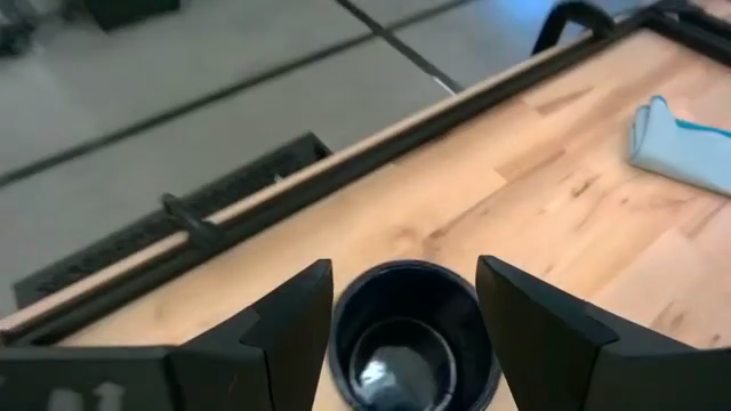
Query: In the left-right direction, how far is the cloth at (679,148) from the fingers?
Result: right: 32.9 centimetres
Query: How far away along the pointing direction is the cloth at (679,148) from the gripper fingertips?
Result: 30.6 centimetres
